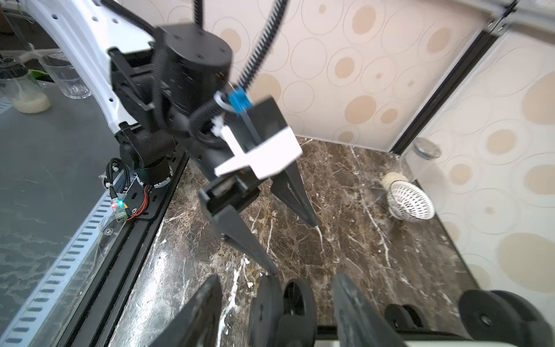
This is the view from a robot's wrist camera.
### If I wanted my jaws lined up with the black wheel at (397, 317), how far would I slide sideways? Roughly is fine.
right 21 cm

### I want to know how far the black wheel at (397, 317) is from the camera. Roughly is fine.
33 cm

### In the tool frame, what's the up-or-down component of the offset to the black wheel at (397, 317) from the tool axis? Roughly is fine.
down 27 cm

